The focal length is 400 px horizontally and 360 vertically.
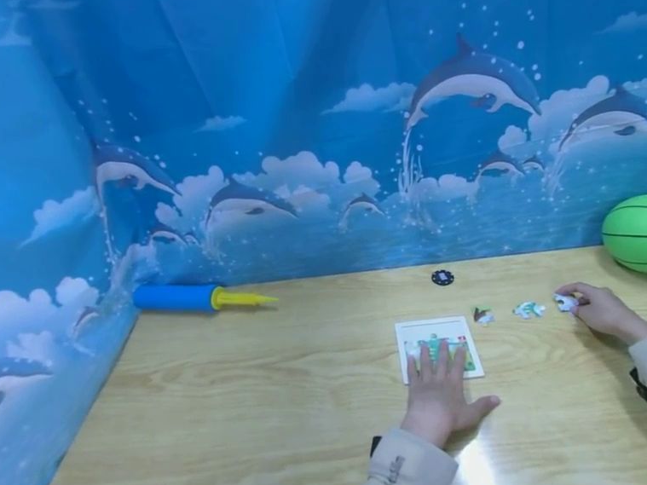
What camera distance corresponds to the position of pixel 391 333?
2.083 feet

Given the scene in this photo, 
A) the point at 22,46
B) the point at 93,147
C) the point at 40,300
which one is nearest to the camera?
the point at 22,46

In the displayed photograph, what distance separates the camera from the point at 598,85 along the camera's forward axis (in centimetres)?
54.1

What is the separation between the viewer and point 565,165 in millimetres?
615

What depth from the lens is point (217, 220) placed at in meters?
0.69

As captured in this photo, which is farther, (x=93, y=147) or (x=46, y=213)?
(x=93, y=147)

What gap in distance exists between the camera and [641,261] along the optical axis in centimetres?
59.6

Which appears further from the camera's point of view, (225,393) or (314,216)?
(314,216)

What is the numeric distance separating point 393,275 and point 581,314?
0.30 meters

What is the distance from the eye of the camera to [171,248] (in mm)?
757

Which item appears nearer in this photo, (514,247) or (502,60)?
(502,60)

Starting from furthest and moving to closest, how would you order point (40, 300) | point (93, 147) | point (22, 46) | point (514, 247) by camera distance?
point (514, 247) → point (93, 147) → point (40, 300) → point (22, 46)

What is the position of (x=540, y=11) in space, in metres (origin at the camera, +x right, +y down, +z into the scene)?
(0.282, -0.333, 0.490)

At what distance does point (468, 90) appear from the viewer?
0.55 meters

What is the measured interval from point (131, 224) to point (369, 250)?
16.25 inches

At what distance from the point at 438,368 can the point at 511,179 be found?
0.34 meters

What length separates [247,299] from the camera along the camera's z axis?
723mm

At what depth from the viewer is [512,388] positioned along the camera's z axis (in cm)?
52.9

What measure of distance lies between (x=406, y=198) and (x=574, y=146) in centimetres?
27.3

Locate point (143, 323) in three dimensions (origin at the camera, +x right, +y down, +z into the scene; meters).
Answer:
(-0.319, 0.157, 0.754)

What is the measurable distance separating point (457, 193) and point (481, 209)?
57 millimetres

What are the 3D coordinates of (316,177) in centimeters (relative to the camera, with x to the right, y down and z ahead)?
(-1.0, -11.5, 63.9)

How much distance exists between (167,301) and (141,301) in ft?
0.17
